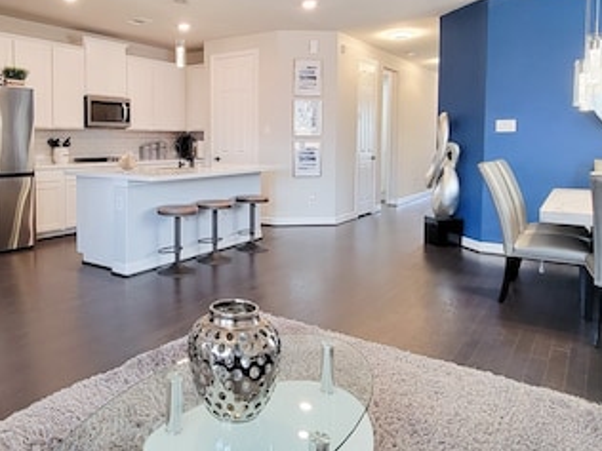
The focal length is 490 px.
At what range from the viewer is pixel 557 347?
3.29m

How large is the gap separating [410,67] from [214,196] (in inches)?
249

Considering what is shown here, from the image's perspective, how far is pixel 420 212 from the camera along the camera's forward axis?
8.97 meters

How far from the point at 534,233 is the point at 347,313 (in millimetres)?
1663

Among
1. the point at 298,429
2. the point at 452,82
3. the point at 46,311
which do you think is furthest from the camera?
the point at 452,82

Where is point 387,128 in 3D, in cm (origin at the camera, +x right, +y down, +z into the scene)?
(145, -181, 914)

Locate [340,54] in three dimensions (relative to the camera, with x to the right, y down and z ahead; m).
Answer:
(0.49, -2.41, 6.79)

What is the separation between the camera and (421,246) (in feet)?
19.7

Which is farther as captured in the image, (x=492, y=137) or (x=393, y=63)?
(x=393, y=63)

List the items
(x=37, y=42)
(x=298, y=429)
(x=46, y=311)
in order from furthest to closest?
(x=37, y=42), (x=46, y=311), (x=298, y=429)

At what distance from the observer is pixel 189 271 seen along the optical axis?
442 cm

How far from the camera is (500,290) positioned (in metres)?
4.34

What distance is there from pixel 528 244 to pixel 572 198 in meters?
0.65

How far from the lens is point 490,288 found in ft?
14.6

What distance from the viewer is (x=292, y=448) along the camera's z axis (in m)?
1.42

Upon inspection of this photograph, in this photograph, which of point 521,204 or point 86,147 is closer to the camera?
point 521,204

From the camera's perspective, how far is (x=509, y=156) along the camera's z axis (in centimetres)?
556

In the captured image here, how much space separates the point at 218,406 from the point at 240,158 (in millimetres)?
5843

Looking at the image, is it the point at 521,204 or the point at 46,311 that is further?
the point at 521,204

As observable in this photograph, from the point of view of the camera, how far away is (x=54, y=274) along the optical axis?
4.08m

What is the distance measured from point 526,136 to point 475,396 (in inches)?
144

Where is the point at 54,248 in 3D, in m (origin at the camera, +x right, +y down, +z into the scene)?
(-2.82, 0.26, 5.18)

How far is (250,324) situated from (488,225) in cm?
486
